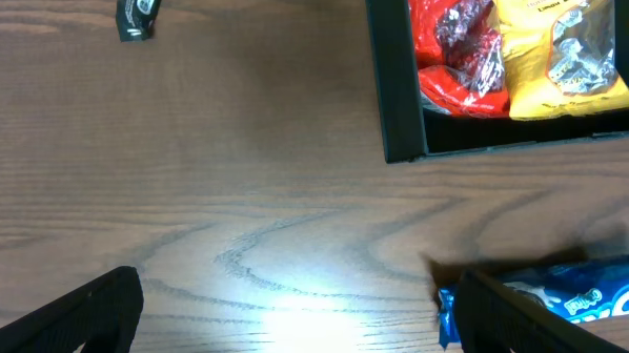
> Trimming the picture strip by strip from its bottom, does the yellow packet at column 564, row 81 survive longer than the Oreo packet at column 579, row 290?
yes
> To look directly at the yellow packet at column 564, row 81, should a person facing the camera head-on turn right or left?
left
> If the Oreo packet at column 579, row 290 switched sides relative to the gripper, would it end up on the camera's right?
no
